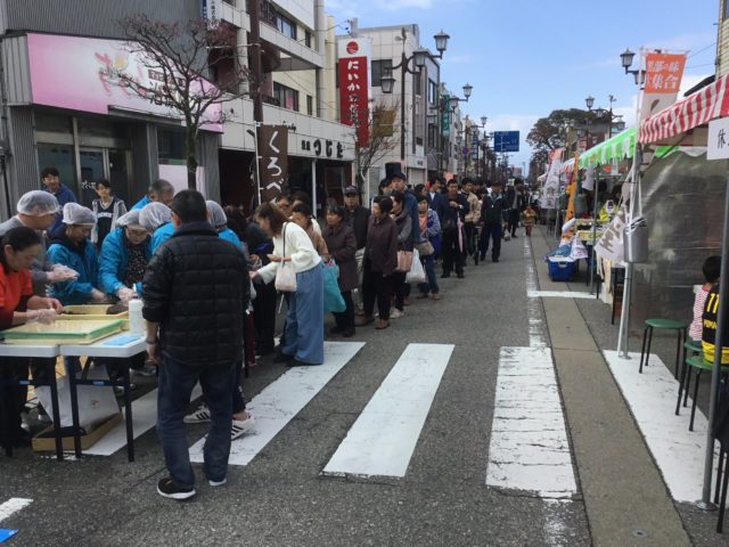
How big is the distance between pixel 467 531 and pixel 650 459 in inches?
65.5

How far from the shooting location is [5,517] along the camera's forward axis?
11.4 feet

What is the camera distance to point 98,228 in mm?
9609

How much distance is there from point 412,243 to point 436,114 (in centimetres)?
4817

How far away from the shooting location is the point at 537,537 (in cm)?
321

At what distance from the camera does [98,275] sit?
5.35 meters

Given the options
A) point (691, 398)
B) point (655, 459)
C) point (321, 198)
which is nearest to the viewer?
point (655, 459)

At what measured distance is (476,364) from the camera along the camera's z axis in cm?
647

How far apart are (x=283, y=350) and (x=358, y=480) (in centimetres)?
300

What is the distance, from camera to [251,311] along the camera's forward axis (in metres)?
6.25

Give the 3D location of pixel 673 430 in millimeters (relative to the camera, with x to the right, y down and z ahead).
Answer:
(2403, 1217, 4633)

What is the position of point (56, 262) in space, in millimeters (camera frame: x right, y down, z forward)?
(-2578, -91, 4988)

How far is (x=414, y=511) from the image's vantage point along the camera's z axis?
11.5 feet

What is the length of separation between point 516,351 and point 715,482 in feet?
10.6

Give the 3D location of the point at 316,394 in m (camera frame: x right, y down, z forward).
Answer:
(-0.45, 1.14, 5.58)

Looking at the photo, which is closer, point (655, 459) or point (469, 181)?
point (655, 459)

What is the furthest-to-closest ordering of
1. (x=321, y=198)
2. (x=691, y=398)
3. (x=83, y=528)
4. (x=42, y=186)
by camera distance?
(x=321, y=198) → (x=42, y=186) → (x=691, y=398) → (x=83, y=528)

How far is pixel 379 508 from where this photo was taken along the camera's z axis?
3.53 meters

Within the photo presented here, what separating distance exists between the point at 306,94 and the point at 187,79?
1992 centimetres

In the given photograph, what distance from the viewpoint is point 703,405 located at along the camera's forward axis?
17.1ft

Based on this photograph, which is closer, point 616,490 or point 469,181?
point 616,490

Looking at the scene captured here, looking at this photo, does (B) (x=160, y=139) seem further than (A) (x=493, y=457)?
Yes

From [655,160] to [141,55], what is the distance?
10.6m
